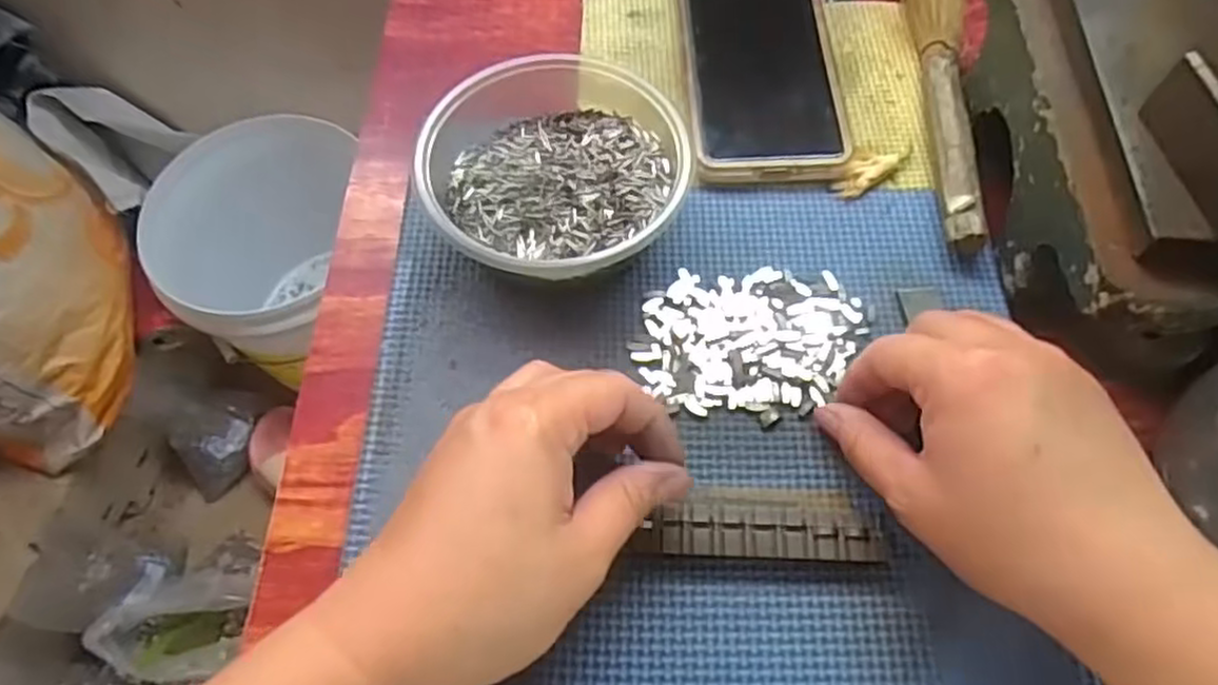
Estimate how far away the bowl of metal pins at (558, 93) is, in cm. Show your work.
Endpoints: (412, 167), (694, 167)
Real size ≈ 12.5 cm
Apparent size = 694 - 412 = 282 px
Focal length ≈ 770 px
Depth = focal length × real size / apparent size = 770 × 12.5 / 282 = 34.1 cm
